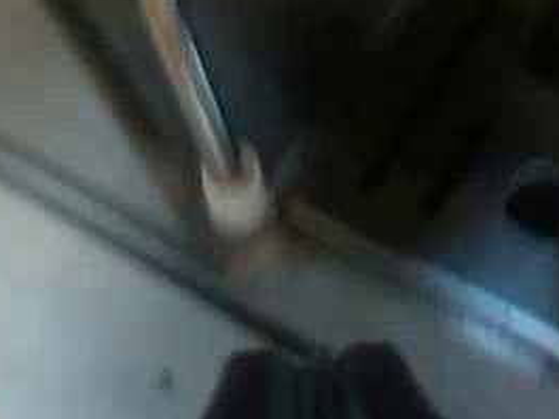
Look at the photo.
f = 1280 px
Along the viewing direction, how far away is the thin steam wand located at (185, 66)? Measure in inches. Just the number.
8.8
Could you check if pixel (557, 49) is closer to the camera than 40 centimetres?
yes
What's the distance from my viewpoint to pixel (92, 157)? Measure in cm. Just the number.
29.1
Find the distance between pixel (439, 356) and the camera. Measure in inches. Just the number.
10.8
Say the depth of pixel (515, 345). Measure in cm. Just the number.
27.1
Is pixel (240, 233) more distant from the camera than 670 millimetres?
no
